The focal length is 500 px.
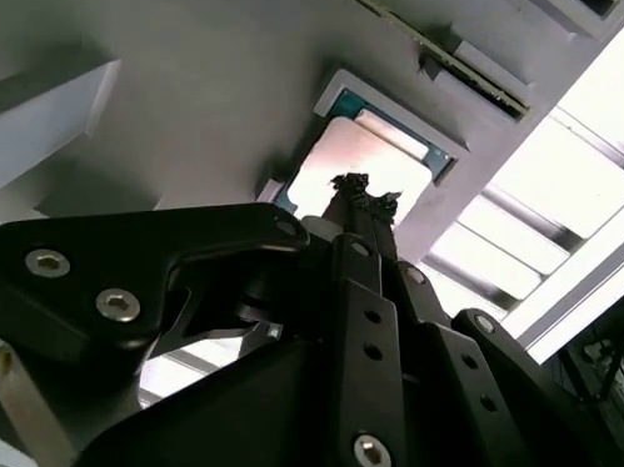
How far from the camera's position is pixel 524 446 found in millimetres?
76

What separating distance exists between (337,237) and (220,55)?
9.3 centimetres

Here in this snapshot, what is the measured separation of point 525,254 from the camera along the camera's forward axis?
0.219 meters

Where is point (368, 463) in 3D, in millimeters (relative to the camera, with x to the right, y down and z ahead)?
(7, 29, 62)

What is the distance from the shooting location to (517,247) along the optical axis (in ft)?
0.716

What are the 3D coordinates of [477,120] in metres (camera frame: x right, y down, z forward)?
(0.061, -0.042, 0.183)

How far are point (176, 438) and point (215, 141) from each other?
14.8 cm

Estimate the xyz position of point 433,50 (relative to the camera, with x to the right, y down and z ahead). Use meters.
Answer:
(0.037, -0.055, 0.150)

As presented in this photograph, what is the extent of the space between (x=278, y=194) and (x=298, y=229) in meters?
0.075

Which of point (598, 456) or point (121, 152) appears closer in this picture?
point (598, 456)

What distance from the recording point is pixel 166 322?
97mm

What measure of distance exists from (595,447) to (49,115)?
0.163m

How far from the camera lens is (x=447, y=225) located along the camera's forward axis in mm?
205

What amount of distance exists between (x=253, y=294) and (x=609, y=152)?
16.3 centimetres

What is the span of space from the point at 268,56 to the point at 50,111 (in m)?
0.073

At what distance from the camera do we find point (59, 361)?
70 millimetres

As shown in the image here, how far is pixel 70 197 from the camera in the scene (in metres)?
0.209

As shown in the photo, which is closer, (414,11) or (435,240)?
(414,11)

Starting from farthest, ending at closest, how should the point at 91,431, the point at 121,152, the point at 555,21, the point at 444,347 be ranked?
the point at 121,152, the point at 555,21, the point at 444,347, the point at 91,431

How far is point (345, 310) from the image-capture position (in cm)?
9.0

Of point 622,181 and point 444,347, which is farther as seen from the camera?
point 622,181

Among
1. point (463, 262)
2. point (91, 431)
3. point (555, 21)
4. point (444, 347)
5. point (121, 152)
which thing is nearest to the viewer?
point (91, 431)

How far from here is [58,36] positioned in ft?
0.583
